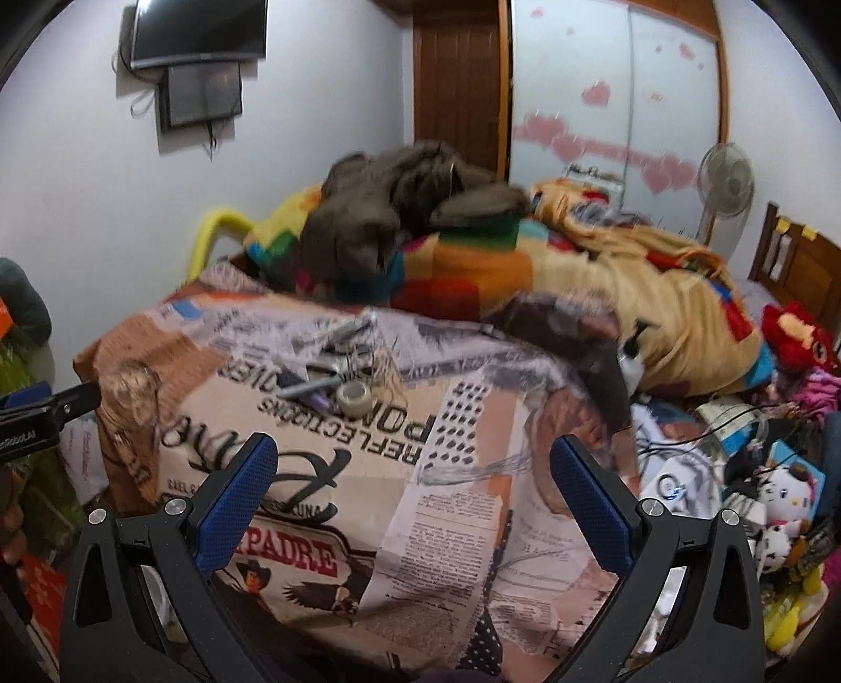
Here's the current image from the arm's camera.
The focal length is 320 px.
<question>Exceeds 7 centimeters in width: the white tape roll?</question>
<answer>no</answer>
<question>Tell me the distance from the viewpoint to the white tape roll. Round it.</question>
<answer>37 centimeters</answer>
